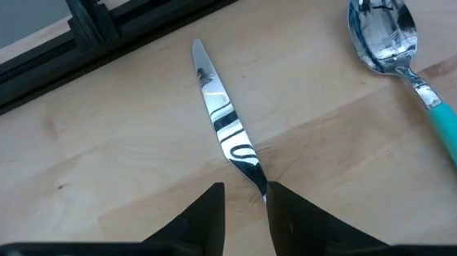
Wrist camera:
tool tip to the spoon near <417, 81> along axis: 6.5 cm
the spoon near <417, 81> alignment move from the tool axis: Right: 10.6 cm, then up: 4.0 cm
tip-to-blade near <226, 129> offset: Left: 0.9 cm, then up: 0.9 cm, then forward: 6.8 cm
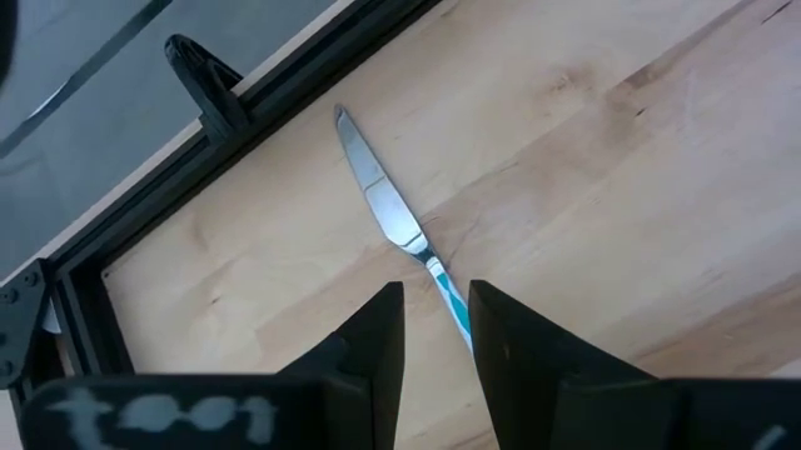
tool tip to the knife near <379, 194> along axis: 11.2 cm
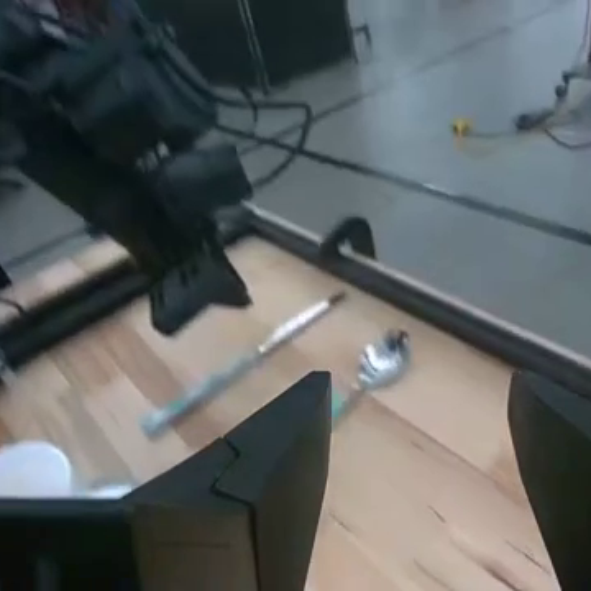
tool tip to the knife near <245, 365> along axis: 34.8 cm
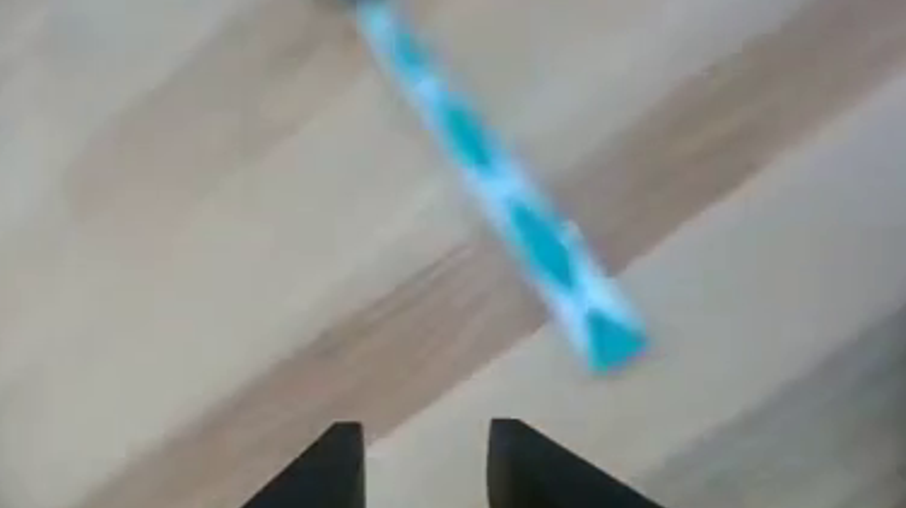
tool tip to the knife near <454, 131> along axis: 11.9 cm
